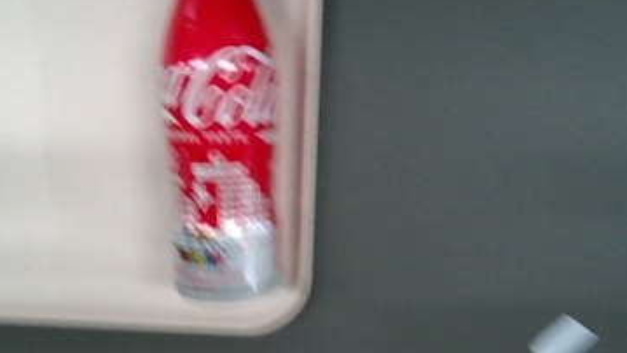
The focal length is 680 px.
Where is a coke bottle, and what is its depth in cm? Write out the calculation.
Location: (219, 91)
Edge pixels: (163, 86), (276, 85)
Span in pixels = sqrt((276 - 163)^2 + (86 - 85)^2) = 113 px
Actual span ≈ 5.3 cm
Depth = focal length * actual span / span in pixels = 680 * 5.3 / 113 = 31.9 cm
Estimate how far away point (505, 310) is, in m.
0.366
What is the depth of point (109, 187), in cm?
35.3
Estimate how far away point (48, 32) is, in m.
0.335
